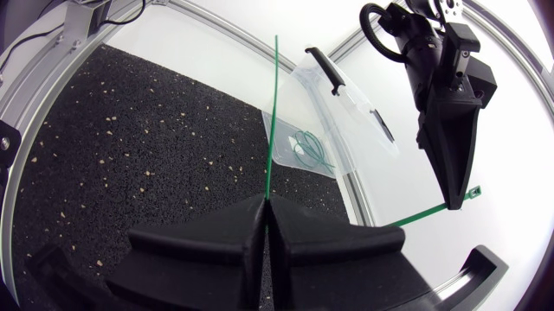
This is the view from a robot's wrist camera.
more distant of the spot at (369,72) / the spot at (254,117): The spot at (369,72)
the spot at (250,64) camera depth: 22 inches
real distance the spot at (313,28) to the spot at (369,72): 11 inches
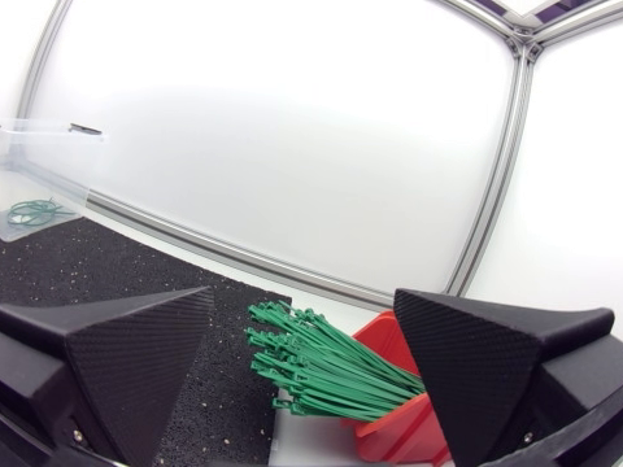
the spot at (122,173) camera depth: 24 inches
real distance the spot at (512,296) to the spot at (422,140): 15 inches
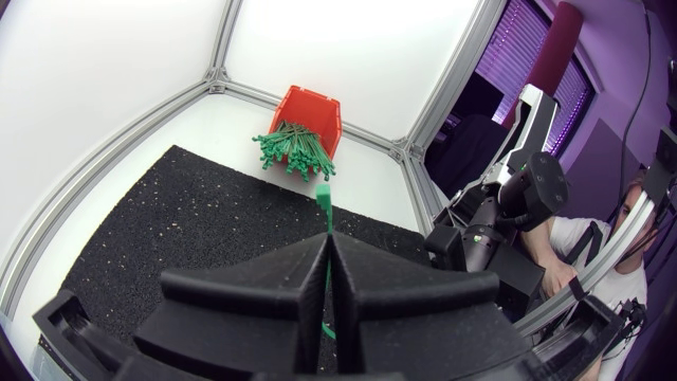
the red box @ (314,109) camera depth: 25 inches
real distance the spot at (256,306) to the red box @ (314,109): 25 inches
